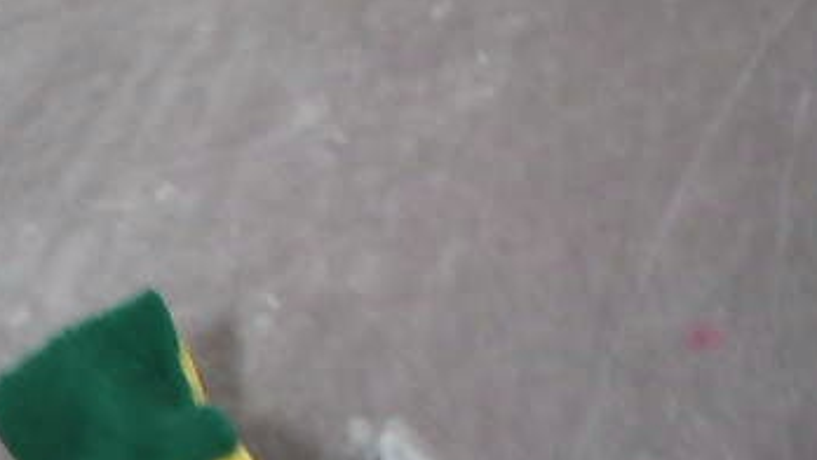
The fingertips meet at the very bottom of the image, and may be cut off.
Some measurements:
depth to the cloth located at (120, 458) - 30.4 cm
lateral correction for the cloth located at (120, 458) - left
